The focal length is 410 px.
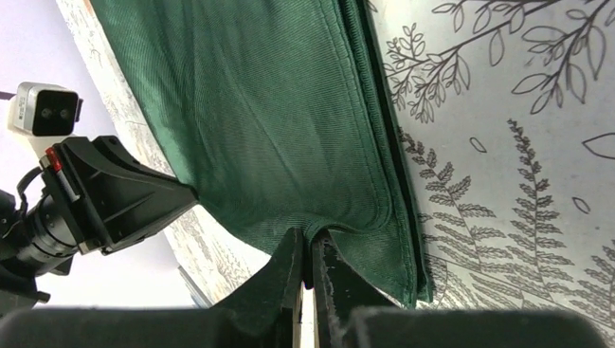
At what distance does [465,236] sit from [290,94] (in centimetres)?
8.1

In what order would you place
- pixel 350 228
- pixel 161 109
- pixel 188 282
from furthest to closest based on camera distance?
pixel 188 282 → pixel 161 109 → pixel 350 228

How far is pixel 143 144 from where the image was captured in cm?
51.5

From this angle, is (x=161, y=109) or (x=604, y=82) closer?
(x=604, y=82)

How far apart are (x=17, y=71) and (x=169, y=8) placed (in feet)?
1.85

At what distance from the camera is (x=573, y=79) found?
0.249ft

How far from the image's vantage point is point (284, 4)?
5.36 inches

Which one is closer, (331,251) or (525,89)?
(525,89)

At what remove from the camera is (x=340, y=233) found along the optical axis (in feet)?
0.54

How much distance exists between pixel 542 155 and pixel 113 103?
1.955 feet

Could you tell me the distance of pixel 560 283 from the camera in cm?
9.7

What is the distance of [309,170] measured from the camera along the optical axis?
169 mm

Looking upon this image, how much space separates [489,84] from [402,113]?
3.0 centimetres

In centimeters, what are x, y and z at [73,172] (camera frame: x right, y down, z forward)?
(-18.9, -0.1, 33.0)

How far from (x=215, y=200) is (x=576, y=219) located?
0.739 ft

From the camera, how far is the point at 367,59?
4.58 inches

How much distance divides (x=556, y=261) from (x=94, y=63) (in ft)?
2.01

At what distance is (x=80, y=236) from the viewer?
328 millimetres

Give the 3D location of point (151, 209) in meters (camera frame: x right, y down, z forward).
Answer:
(-0.126, 0.028, 0.331)

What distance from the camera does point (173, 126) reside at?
28.6 centimetres

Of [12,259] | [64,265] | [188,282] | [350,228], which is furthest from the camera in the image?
[188,282]

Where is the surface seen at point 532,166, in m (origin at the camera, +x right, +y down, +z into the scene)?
(0.050, -0.002, 0.090)

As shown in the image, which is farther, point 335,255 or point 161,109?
point 161,109
